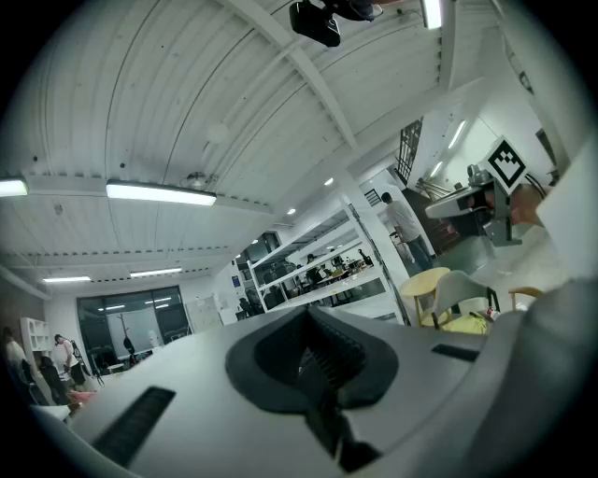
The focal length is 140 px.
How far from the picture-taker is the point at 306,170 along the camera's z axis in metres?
2.34

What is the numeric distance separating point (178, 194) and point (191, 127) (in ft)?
2.26

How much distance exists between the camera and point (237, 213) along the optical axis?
261.0 centimetres

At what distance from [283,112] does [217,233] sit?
106.90 inches

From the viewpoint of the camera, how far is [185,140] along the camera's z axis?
100.8 centimetres

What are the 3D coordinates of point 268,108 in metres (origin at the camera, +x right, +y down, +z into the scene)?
(-0.355, -1.347, 1.140)

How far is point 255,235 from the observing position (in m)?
3.27

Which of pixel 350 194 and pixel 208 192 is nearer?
pixel 208 192

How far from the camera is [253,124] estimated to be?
123.8cm

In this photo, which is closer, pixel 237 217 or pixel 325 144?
pixel 325 144

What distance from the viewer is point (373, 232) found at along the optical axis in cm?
186.7

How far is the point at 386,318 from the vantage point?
5.585 ft

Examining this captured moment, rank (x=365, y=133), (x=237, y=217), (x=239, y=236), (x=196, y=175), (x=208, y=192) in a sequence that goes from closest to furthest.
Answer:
1. (x=196, y=175)
2. (x=208, y=192)
3. (x=365, y=133)
4. (x=237, y=217)
5. (x=239, y=236)

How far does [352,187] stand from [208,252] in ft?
11.97

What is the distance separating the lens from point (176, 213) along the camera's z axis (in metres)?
1.78

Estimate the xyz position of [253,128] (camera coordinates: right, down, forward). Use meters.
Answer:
(-0.541, -1.211, 1.280)

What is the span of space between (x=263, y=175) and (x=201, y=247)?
2.51 metres
